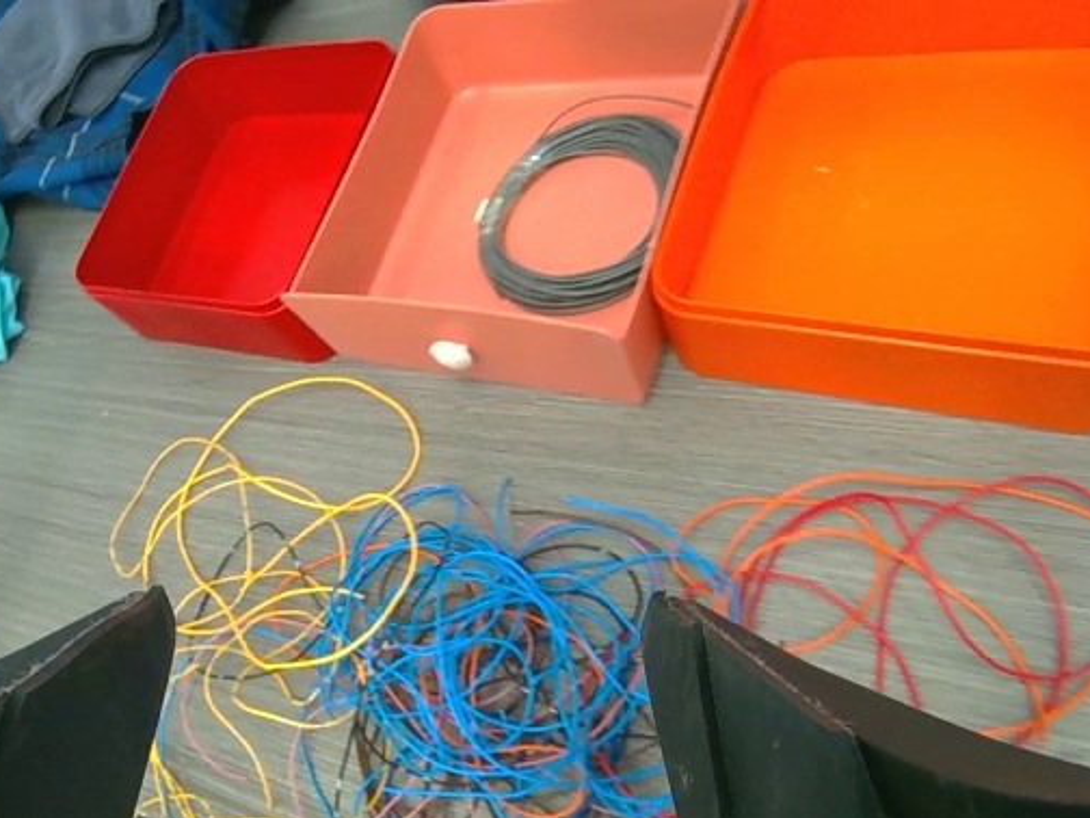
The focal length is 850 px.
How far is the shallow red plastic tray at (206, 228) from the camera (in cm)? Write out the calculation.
Actual span: about 19.6 cm
Edges: (197, 342), (258, 50)
Span in the image = sqrt((258 - 197)^2 + (342 - 50)^2) = 298 px
Depth = focal length * actual span / span in the image = 850 * 19.6 / 298 = 55.9 cm
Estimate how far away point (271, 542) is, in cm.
46.6
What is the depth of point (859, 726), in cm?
8.8
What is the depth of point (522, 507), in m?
0.409
